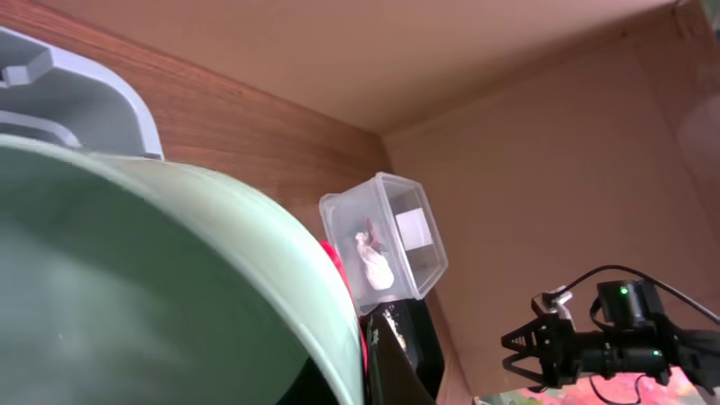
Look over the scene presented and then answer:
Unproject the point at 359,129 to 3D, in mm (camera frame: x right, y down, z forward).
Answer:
(-3, -175, 869)

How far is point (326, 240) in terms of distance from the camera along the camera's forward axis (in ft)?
1.729

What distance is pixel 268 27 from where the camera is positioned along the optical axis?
14.60 inches

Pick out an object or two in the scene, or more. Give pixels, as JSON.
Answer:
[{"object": "clear tub", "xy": [394, 242]}]

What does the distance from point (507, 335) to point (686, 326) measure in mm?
586

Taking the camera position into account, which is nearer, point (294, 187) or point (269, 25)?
point (269, 25)

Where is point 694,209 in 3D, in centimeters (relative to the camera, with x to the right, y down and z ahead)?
(74.8, 1.4, 80.7)

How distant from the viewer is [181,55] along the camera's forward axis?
0.365 m

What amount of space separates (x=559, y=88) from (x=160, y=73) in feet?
2.883

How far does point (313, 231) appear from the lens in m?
0.497

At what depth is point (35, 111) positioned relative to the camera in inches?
6.31

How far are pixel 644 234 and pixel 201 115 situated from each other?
964 mm

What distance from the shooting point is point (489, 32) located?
59.6cm

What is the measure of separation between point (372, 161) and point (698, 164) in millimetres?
721

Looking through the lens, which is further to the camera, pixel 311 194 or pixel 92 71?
pixel 311 194

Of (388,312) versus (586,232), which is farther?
(586,232)

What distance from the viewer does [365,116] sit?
0.796 m

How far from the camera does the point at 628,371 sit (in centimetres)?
49.8
